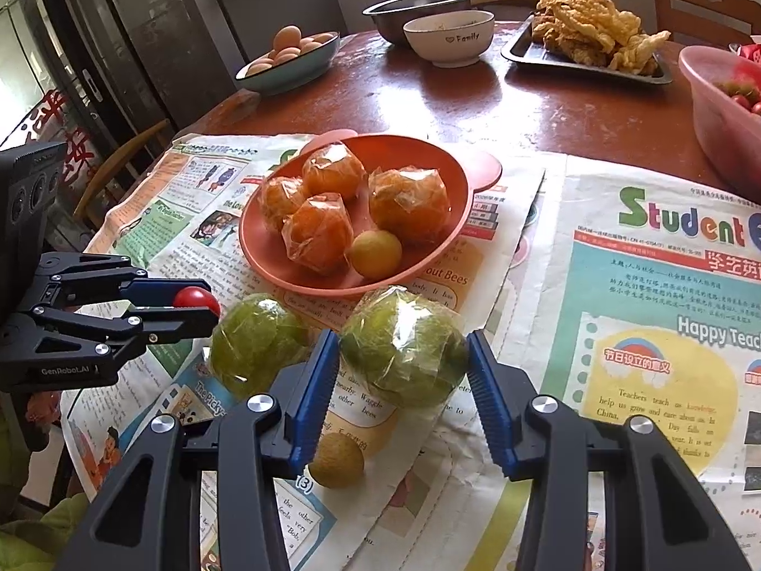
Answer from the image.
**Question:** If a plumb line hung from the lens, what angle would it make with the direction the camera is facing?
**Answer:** 39°

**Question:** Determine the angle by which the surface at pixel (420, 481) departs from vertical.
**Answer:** 90°

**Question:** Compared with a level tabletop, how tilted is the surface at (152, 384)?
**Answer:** 1°

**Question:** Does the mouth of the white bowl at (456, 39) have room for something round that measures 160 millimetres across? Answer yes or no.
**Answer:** no

